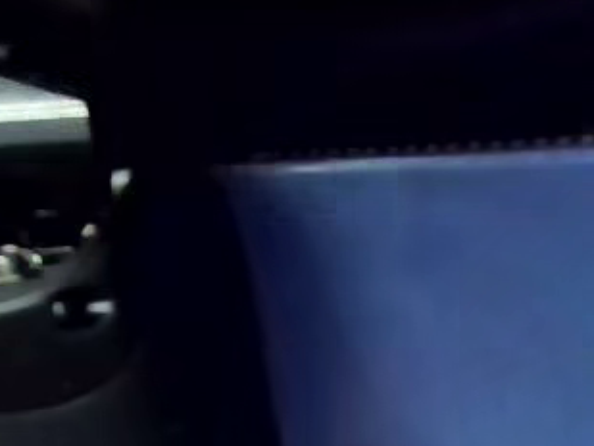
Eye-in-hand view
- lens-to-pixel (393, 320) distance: 67 mm.
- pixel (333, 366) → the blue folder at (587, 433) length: 34 mm.
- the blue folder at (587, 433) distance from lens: 69 mm.
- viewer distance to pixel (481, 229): 60 mm.
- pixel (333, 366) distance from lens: 73 mm.
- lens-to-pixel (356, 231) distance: 64 mm.
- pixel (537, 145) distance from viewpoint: 57 mm.
